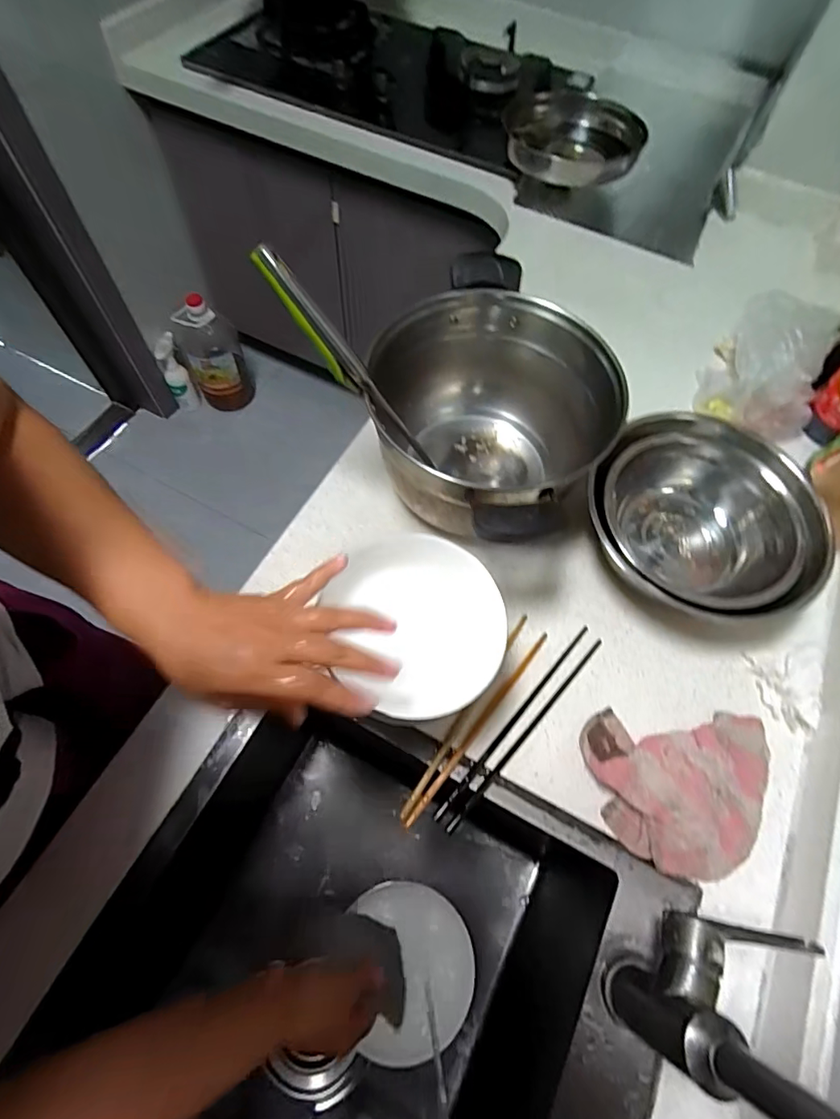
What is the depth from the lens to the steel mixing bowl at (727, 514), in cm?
54.9
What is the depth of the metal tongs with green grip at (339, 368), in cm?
46.1
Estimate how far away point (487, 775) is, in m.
0.490
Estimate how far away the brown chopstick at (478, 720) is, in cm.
49.5
